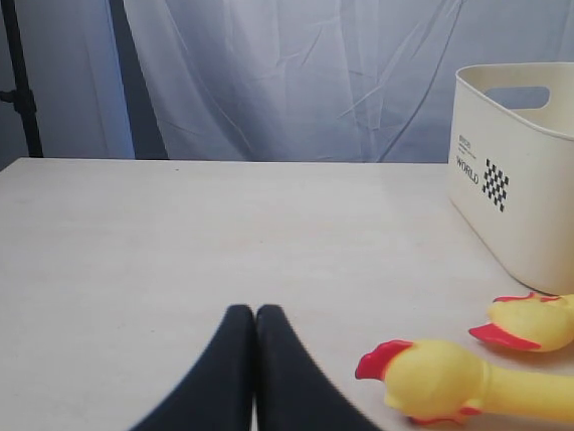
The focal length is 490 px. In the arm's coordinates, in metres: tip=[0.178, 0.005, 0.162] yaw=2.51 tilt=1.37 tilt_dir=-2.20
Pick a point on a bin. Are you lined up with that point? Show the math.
Bin: at (524, 210)
Going straight down, the gripper lands: below the picture
Error right in the picture ≈ 0.220 m
Error up in the picture ≈ 0.263 m
Picture right, in the arm's axes = (cos(yaw), sin(yaw)) = (cos(2.51), sin(2.51)) = (-0.807, 0.590)
Picture up, in the arm's axes = (-sin(yaw), cos(yaw)) = (-0.590, -0.807)
Move = error right × picture right + error up × picture up = 0.220 × (-0.807, 0.590) + 0.263 × (-0.590, -0.807) = (-0.333, -0.082) m
New position = tip + move = (0.178, 0.005) + (-0.333, -0.082) = (-0.155, -0.077) m
Length of the move = √((-0.333)² + (-0.082)²) = 0.343 m
Lined up (within 0.02 m)? 0.343 ≥ 0.02, so no
